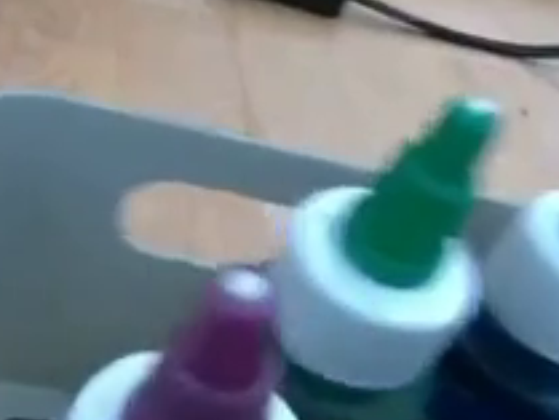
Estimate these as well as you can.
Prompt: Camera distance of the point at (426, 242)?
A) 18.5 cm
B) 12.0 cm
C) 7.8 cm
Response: B

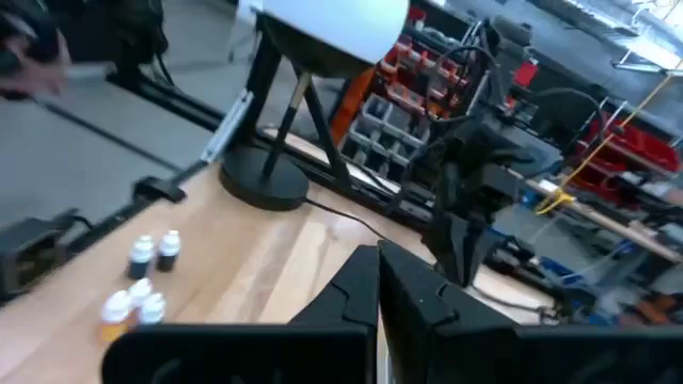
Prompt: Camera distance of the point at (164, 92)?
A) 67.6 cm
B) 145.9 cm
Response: A

